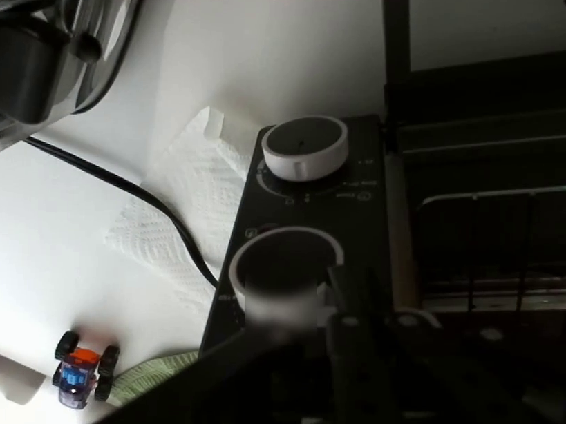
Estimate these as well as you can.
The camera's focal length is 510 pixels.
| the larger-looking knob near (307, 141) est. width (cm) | 4.0 |
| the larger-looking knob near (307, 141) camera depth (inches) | 9.5 |
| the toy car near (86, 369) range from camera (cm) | 43.5 |
